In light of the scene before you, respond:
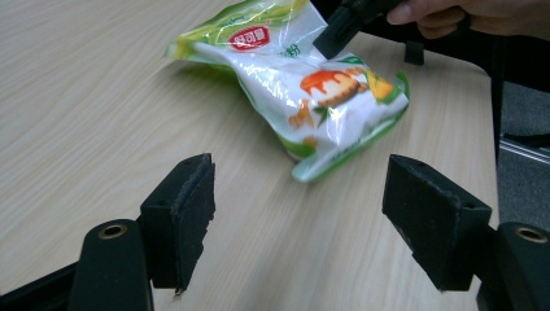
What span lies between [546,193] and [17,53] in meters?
1.41

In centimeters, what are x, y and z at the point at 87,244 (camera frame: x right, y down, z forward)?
(-4.1, 2.0, 6.2)

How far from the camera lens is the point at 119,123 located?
23.1 centimetres

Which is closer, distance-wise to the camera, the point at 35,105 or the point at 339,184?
the point at 339,184

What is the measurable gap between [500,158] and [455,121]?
105.6 cm

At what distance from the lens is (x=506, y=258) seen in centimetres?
6.0

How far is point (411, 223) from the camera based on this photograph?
8.5 cm

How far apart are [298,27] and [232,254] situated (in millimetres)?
202

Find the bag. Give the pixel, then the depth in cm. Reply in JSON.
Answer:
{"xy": [305, 84], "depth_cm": 19.3}

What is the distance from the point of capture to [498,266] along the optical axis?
2.44 inches

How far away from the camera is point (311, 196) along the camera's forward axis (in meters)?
0.20

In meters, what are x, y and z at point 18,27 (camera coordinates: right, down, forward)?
(-0.280, -0.140, 0.308)

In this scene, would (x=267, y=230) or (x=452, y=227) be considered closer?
(x=452, y=227)

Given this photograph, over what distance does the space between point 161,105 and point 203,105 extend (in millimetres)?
36

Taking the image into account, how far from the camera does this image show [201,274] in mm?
164

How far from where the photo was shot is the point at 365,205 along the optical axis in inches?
7.80

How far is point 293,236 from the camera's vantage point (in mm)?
181

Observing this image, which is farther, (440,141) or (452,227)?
(440,141)
